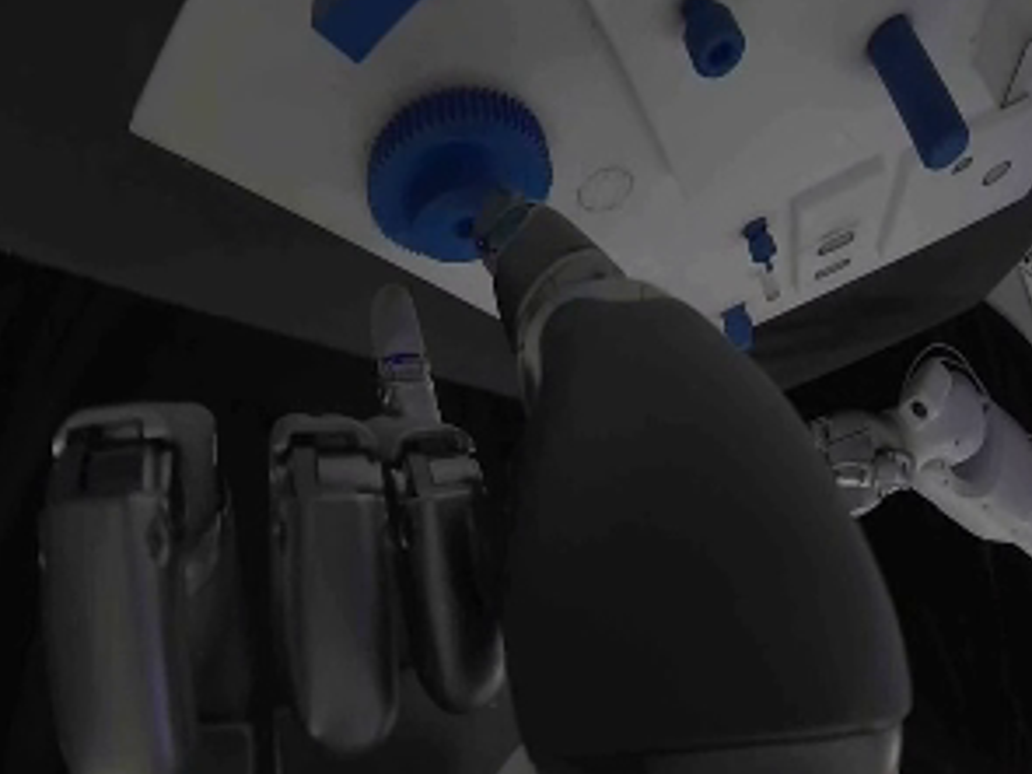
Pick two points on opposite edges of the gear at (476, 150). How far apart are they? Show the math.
Physical span ≈ 5.6 cm
Opposite edges: (381, 231), (528, 106)
Span in the image = √((528 - 381)² + (231 - 106)²) = 193 px
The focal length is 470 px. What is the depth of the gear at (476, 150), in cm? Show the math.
Depth = focal length · physical span / span in the image = 470 · 5.6 / 193 = 13.6 cm
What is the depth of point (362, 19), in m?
0.076
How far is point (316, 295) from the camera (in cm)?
20.9
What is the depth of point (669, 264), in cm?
24.3
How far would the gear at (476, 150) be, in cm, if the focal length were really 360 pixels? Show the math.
Depth = focal length · physical span / span in the image = 360 · 5.6 / 193 = 10.4 cm
